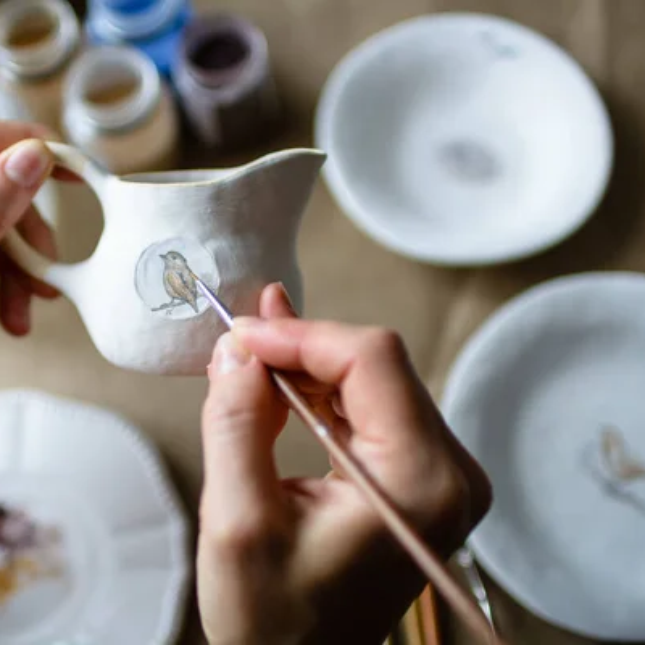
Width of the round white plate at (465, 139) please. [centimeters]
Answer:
15.5 cm
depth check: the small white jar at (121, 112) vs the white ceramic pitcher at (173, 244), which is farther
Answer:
the small white jar
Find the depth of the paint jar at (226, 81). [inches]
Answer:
25.1 in
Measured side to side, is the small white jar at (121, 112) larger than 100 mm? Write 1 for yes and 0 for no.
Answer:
0
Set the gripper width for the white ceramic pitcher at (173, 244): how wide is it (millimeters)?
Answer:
112 mm
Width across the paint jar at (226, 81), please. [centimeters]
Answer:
4.9 cm
